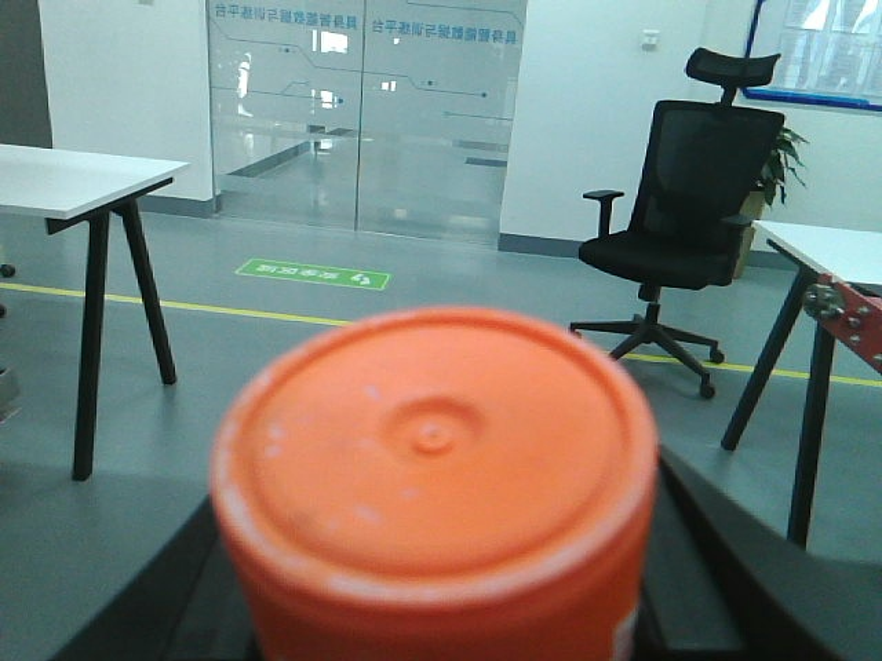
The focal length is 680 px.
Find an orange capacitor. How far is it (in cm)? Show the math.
Pixel: (433, 468)
Endpoints: (211, 484), (655, 484)
Span in the image = 655 - 211 = 444 px
True span ≈ 4.8 cm
Depth = focal length * true span / span in the image = 680 * 4.8 / 444 = 7.4 cm
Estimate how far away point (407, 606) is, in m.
0.064
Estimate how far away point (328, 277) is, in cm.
339.0
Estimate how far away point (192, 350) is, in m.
2.496
